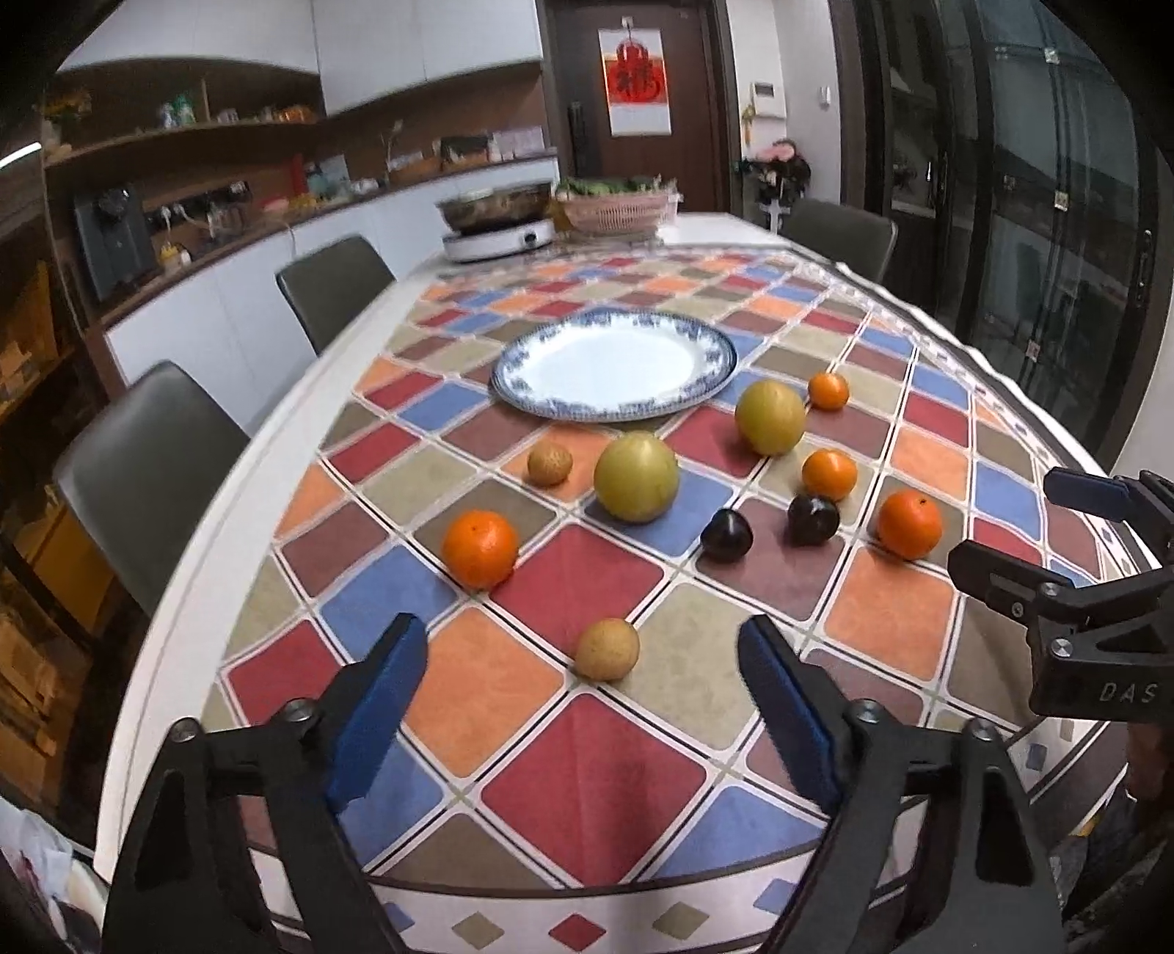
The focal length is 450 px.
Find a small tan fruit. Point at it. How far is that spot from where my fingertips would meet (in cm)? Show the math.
Where the fingertips would meet: at (581, 616), depth ≈ 13.1 cm
Small tan fruit: at (607, 648), depth ≈ 17.8 cm
Ahead = object depth - fingertip depth = 17.8 - 13.1 = 4.7 cm
Right of the fingertips ≈ 1.1 cm
Down from the fingertips ≈ 2.6 cm
Distance = √(ahead² + right² + down²) = √(4.7² + 1.1² + 2.6²) = 5.5 cm
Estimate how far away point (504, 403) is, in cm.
37.4
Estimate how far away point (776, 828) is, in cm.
12.8
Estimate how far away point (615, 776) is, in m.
0.156
